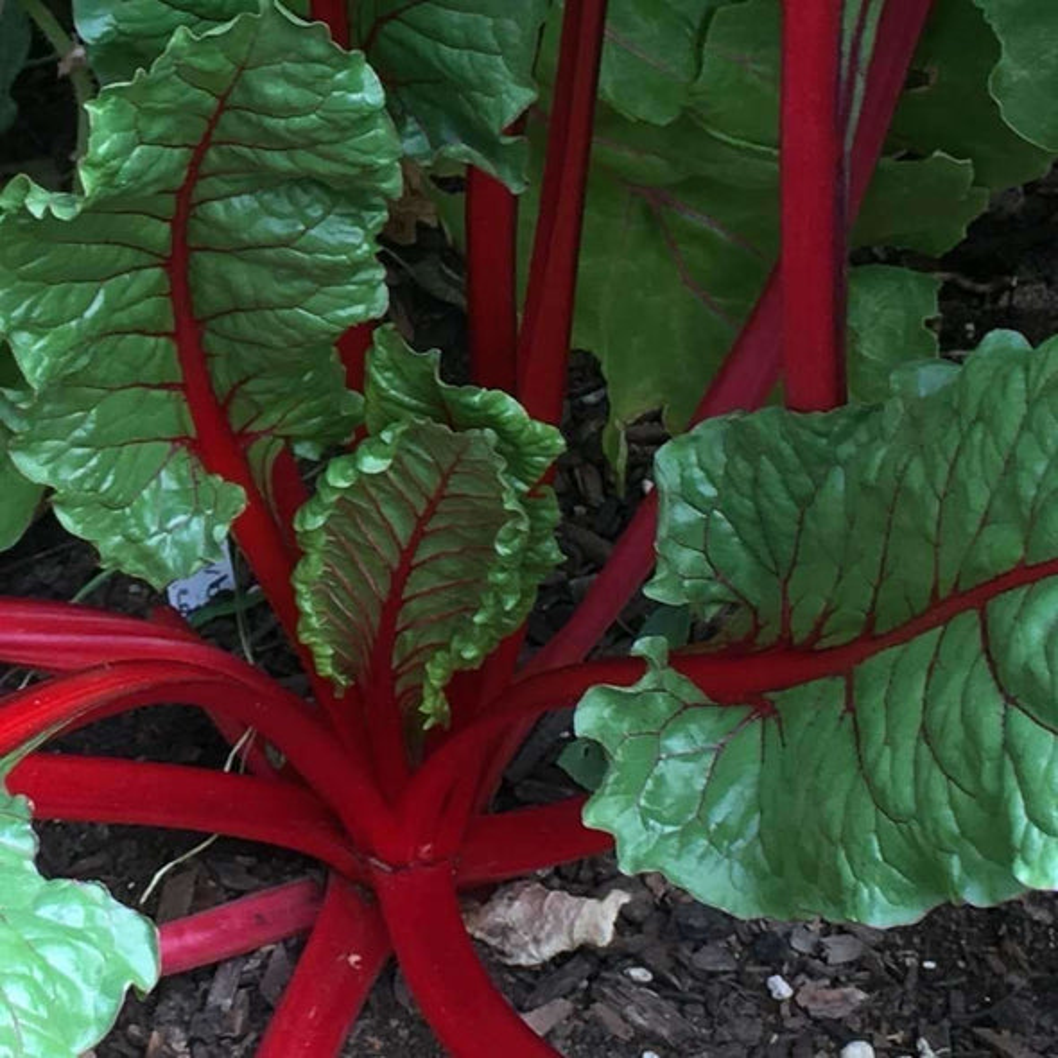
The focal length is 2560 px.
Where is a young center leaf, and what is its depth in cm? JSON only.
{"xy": [425, 533], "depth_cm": 71.5}
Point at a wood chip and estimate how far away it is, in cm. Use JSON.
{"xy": [829, 999], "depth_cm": 79.8}
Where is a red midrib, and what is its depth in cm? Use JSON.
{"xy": [208, 407], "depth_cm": 73.1}
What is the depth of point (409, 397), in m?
0.68
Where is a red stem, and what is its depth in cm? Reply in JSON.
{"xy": [183, 804], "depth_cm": 76.6}
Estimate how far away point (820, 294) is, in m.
0.66
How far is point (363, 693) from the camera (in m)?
0.78
